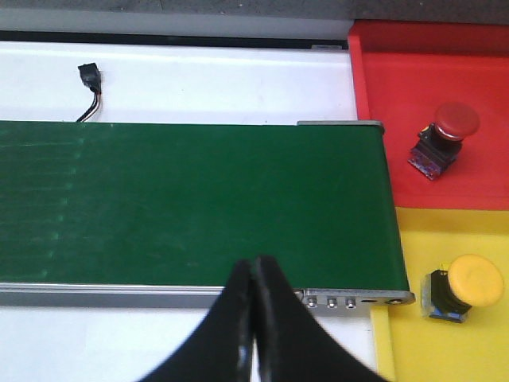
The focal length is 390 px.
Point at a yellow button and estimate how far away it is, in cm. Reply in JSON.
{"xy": [475, 282], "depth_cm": 27.6}
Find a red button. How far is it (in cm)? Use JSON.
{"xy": [456, 119], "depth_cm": 34.8}
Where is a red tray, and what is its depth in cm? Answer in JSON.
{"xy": [412, 67], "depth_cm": 48.4}
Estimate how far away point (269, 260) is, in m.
0.112
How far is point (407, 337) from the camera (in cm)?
33.1
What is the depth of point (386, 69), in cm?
48.2
